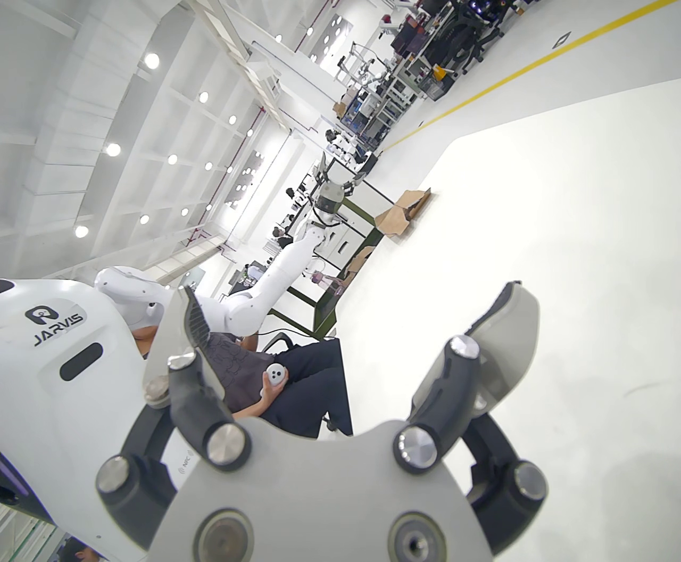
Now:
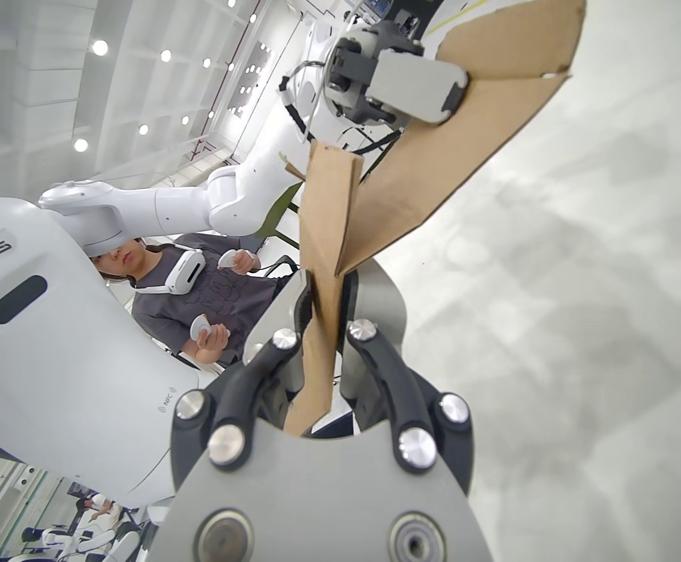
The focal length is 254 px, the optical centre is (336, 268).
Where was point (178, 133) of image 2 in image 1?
[177, 223]
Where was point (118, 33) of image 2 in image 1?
[132, 139]
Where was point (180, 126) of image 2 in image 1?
[179, 217]
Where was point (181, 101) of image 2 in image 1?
[182, 196]
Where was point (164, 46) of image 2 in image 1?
[171, 151]
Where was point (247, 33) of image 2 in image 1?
[244, 144]
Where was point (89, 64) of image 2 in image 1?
[101, 163]
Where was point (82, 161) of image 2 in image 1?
[80, 245]
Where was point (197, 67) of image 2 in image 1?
[199, 169]
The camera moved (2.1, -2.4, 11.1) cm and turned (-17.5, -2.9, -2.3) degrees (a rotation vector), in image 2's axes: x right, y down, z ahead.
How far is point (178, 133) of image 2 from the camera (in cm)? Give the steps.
Match in image 1: (177, 223)
Lens distortion: small
Corrected for the turn = (177, 223) rotated by (17.5, 2.9, 2.3) degrees = (182, 132)
Disparity in x = 182 − 178 = 4 px, too small to triangulate
Estimated depth ≈ 550.2 cm
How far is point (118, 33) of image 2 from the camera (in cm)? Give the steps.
Match in image 1: (132, 139)
Lens distortion: too large to triangulate
Estimated depth ≈ 322.2 cm
